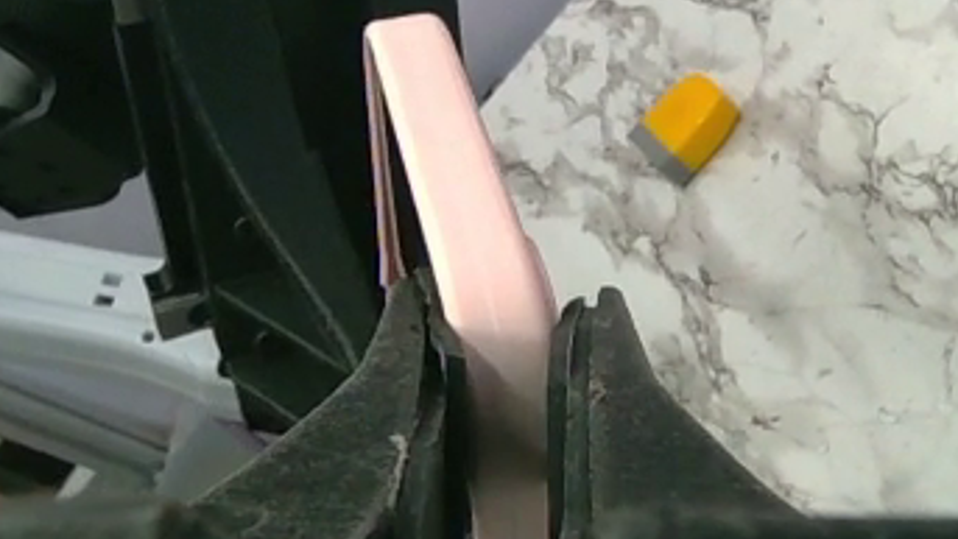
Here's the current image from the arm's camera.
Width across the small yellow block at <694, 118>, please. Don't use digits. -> two inches
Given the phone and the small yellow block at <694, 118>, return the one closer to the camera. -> the phone
